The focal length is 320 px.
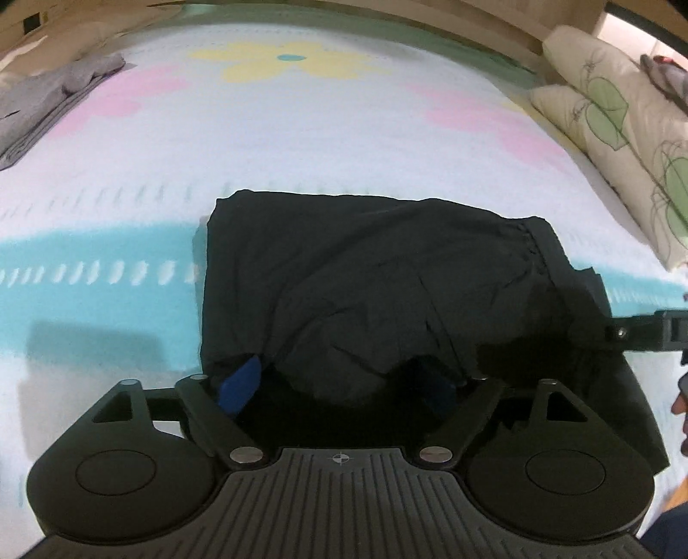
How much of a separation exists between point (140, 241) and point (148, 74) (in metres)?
0.40

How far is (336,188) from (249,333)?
159 mm

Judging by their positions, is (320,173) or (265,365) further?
(320,173)

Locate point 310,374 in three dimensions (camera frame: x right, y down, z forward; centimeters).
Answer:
(-1.6, 3.6, 13.6)

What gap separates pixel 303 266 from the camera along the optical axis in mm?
159

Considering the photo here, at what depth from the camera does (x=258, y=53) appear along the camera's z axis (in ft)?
1.48

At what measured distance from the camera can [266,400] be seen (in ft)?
0.43

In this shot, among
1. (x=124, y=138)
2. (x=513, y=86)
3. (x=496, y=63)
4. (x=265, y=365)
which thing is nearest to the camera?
(x=265, y=365)

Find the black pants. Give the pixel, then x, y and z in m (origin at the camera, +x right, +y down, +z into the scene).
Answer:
[387,275], at (0.021, -0.008, 0.168)

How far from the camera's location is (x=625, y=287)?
0.27 m

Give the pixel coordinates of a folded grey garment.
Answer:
(43, 99)

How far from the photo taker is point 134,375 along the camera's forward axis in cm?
13.9

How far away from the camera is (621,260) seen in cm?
31.4

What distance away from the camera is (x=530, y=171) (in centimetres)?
37.6

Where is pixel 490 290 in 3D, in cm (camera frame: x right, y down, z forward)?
(8.5, 0.0, 17.9)

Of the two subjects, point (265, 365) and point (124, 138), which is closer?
point (265, 365)

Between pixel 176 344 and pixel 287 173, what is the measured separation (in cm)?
17.0

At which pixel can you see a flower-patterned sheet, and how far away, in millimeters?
[300, 128], 309 millimeters

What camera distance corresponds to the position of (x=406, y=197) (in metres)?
0.27
